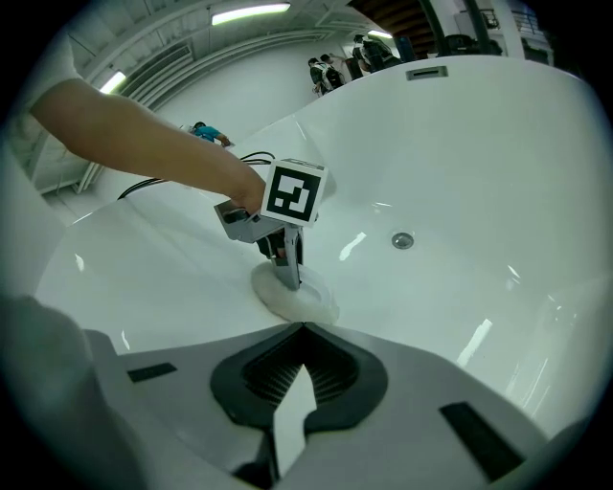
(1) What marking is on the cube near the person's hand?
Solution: It has a black and white square marker pattern, like a simple QR code.
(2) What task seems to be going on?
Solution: Wiping or scrubbing a white tub
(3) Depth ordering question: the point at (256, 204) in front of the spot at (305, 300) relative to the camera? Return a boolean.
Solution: true
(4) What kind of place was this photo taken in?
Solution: It was taken inside a big glossy white basin like a bathtub, in a large indoor space with ceiling lights.
